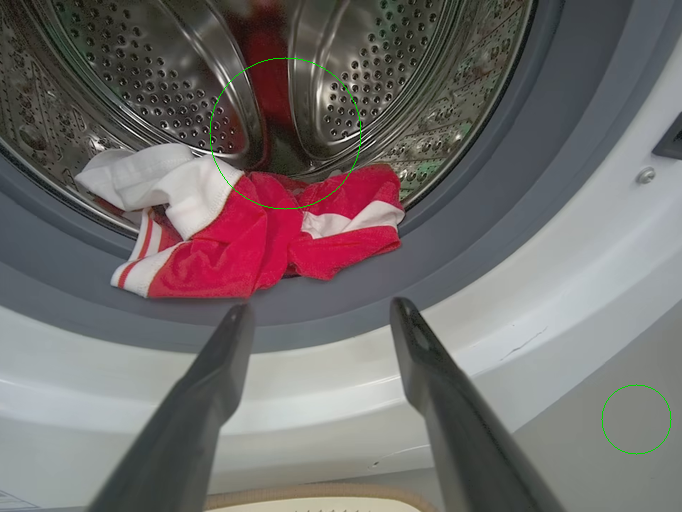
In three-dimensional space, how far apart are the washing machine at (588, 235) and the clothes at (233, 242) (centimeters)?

Straight line: 20.7 cm.

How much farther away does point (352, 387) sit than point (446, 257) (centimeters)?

Close to 6.9 cm.

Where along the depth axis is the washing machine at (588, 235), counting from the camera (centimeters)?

Somewhere near 19.2 cm.

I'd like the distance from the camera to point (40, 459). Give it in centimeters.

It's about 23.6 cm away.

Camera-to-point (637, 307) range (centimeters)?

Maybe 22.6 cm.

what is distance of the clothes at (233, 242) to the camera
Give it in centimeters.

About 21.9 cm from the camera.

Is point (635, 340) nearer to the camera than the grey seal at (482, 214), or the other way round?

I'd say the grey seal at (482, 214).

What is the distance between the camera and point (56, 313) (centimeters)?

Roughly 17.1 cm from the viewpoint.

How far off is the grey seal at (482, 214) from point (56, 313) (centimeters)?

I get 22.9 cm.

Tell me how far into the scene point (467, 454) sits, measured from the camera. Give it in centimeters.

6.1 cm or so.

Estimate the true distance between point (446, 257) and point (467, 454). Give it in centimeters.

My estimate is 14.6 cm.

